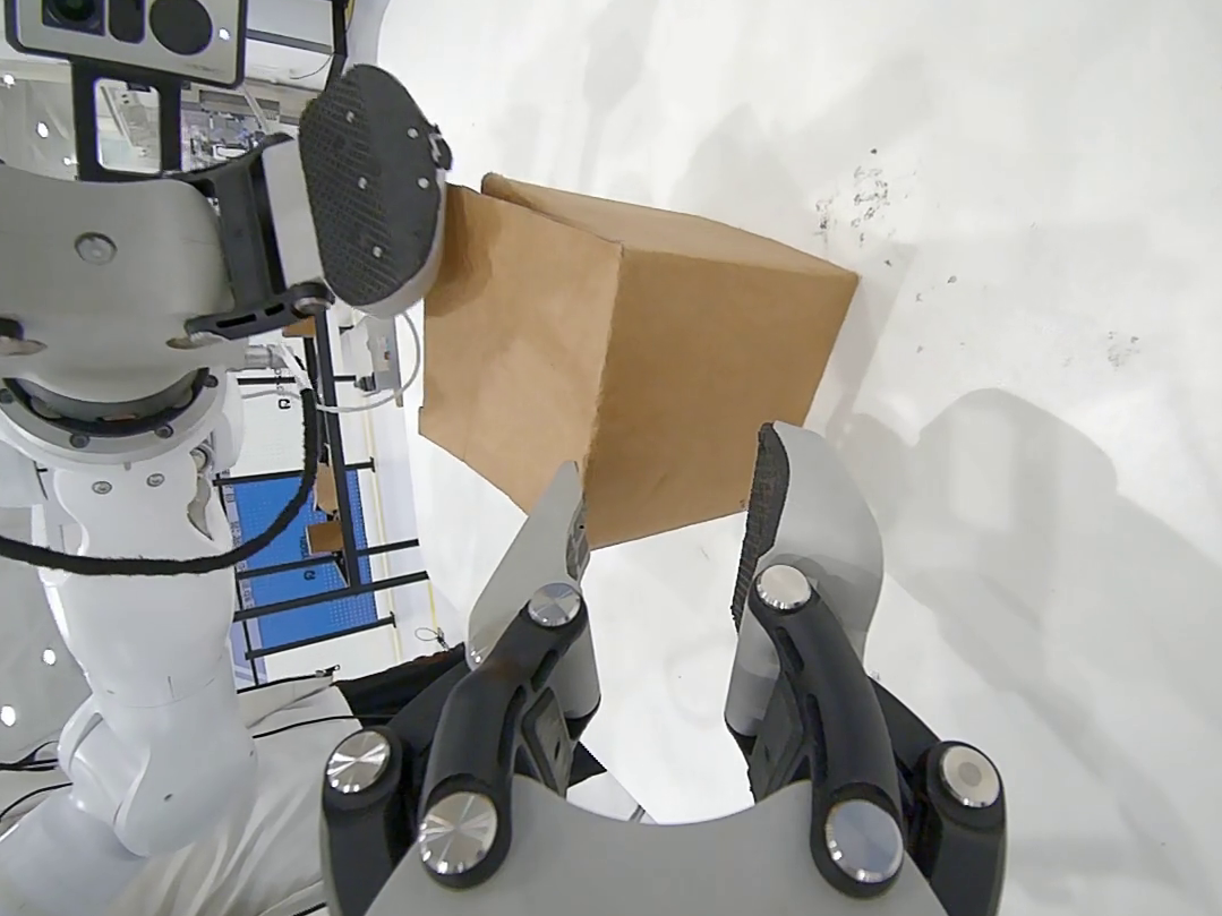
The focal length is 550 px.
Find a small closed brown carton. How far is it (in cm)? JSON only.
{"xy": [671, 356], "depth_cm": 12.6}
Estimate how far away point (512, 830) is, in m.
0.059
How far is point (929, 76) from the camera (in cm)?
12.7
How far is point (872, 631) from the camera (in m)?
0.162
